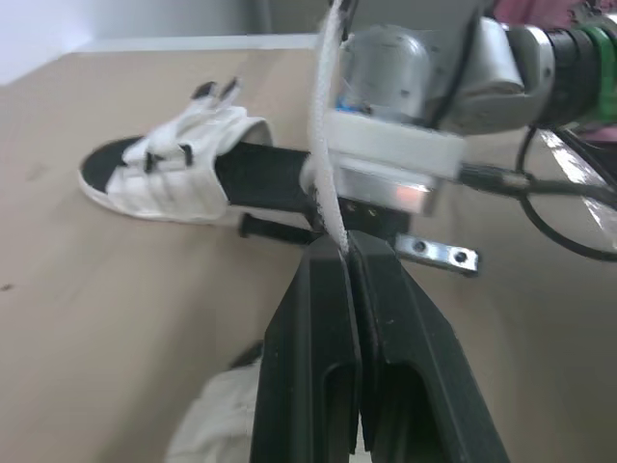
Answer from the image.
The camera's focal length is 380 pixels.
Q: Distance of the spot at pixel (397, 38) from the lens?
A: 20.9 cm
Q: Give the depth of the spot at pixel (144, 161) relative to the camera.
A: 27.5 cm
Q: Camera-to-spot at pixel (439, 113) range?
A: 22.2 cm
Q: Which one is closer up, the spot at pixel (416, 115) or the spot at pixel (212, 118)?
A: the spot at pixel (416, 115)
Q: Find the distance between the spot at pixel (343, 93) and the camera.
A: 21.2 cm
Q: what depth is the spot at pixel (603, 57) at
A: 22.3 cm
